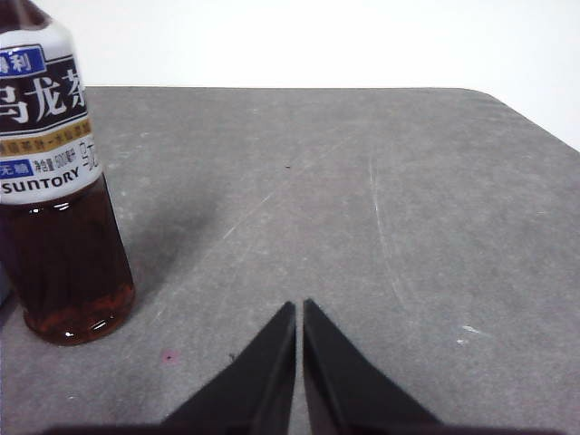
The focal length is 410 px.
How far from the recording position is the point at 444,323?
26.9cm

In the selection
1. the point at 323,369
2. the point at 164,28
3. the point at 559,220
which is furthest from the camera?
the point at 164,28

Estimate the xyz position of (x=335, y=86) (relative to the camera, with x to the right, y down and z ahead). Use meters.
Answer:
(0.064, -0.217, 0.685)

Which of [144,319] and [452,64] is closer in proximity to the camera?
[144,319]

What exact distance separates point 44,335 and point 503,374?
0.268 metres

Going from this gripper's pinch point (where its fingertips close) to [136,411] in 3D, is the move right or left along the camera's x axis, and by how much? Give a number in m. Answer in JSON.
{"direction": "left", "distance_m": 0.084}

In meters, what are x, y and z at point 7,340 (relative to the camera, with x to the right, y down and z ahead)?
(-0.172, 0.074, 0.243)

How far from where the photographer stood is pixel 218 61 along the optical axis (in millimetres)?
643

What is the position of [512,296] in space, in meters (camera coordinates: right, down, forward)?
(0.153, 0.057, 0.293)

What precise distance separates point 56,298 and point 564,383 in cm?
29.0

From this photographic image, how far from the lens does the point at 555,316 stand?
0.914 ft

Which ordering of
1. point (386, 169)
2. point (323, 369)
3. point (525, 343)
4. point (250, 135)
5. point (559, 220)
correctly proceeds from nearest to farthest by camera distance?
point (323, 369) → point (525, 343) → point (559, 220) → point (386, 169) → point (250, 135)

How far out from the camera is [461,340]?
0.259 metres

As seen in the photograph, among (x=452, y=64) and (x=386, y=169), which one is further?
(x=452, y=64)

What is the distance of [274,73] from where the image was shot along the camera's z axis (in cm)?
66.4

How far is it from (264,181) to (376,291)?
175 mm

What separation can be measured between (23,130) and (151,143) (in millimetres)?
309

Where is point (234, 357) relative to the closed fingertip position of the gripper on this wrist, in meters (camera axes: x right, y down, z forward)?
(-0.038, 0.054, 0.118)

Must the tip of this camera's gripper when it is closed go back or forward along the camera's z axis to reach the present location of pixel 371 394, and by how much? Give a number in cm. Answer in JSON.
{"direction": "back", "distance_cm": 4.9}

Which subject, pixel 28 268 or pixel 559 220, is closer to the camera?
pixel 28 268

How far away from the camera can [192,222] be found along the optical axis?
35.0 cm

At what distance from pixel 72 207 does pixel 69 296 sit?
0.185 feet

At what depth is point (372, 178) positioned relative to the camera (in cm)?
42.9

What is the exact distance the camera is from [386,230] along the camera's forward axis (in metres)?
0.353

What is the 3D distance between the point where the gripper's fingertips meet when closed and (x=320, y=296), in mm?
164

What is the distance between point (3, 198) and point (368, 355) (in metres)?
0.207

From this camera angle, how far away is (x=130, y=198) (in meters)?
0.376
